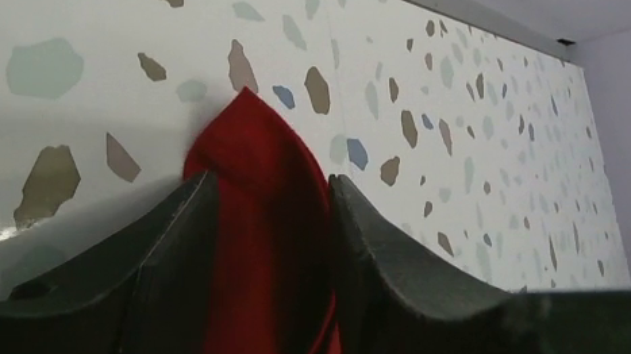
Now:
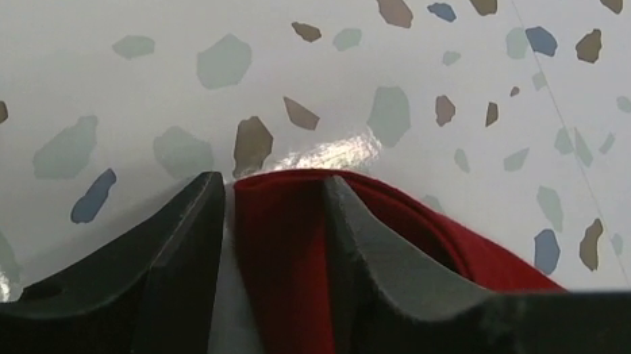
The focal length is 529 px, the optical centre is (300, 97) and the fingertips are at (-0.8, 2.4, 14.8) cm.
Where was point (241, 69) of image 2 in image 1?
[64, 84]
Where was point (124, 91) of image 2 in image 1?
out of view
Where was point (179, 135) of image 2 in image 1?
out of view
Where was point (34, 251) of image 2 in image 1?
out of view
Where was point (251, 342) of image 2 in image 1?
out of view
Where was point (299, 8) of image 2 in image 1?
[150, 40]
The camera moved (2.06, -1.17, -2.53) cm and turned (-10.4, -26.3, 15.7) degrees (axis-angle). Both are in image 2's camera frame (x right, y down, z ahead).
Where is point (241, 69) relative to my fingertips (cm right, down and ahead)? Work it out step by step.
Match in image 1: (64, 84)
Lens distortion: small
Corrected for the turn = (64, 84) rotated by (10.4, 26.3, -15.7) degrees = (309, 19)
Parallax in x = 309 - 241 = 68 px
Pixels from centre = 309 - 300 = 9 px
Depth = (focal length × move right - pixels from centre × move ahead) / parallax = (529 × 2.06 - 9 × (-2.53)) / 68 = (1089.74 - (-22.77)) / 68 = 1112.51 / 68 = 16.4 cm
Right of the camera = (x - centre x) × depth / focal length = (241 - 300) × 16.4 / 529 = -1.8 cm
Down from the camera = (y - centre y) × depth / focal length = (69 - 97) × 16.4 / 529 = -0.9 cm
Offset = (right, down, depth) - fingertips = (-1.8, -0.9, 16.4) - (-0.8, 2.4, 14.8) = (-1.0, -3.3, 1.6) cm
Between the fingers? no
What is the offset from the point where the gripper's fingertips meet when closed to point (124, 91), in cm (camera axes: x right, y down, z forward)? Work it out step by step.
Match in image 1: out of view, so can't triangulate
Depth ≈ 15.2 cm
Right of the camera = (x - centre x) × depth / focal length = (124 - 300) × 15.2 / 529 = -5.1 cm
Down from the camera = (y - centre y) × depth / focal length = (91 - 97) × 15.2 / 529 = -0.2 cm
Offset = (right, down, depth) - fingertips = (-5.1, -0.2, 15.2) - (-0.8, 2.4, 14.8) = (-4.3, -2.6, 0.4) cm
Between the fingers? no
